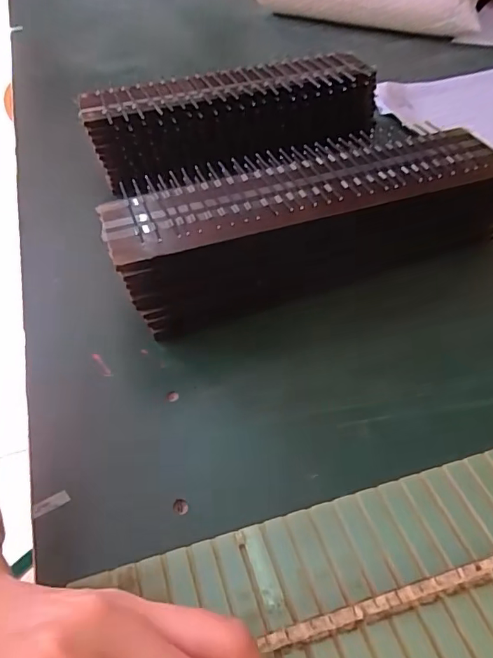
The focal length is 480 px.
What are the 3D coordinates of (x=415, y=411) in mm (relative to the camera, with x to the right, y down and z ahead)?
(94, 47, 276)

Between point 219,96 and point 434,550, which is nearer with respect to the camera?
point 434,550

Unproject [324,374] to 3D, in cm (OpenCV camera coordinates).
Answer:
(4.7, 2.8, 29.7)

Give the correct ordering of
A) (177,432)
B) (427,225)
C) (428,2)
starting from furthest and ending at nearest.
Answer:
(428,2), (427,225), (177,432)

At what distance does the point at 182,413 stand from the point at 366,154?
218 millimetres

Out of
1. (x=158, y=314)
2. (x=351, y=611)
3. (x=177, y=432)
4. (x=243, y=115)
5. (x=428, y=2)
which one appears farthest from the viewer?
(x=428, y=2)

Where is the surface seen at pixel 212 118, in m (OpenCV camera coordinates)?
(-0.031, -0.181, 0.422)

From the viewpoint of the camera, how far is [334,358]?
0.309 metres

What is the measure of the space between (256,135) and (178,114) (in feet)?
0.233

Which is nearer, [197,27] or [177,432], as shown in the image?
[177,432]

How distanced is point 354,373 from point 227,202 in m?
0.133

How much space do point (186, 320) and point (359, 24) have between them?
63.3cm

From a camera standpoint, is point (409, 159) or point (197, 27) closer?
point (409, 159)

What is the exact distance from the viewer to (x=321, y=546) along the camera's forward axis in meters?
0.220

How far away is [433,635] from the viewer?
192 millimetres

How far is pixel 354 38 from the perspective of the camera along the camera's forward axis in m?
0.726

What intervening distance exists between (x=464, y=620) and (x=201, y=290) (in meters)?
0.213

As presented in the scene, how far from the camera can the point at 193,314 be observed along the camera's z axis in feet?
1.029

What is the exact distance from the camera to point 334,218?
302mm

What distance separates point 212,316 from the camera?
319mm

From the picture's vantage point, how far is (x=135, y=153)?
408 millimetres

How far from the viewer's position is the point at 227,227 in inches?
11.55

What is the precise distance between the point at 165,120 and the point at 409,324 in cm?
26.2
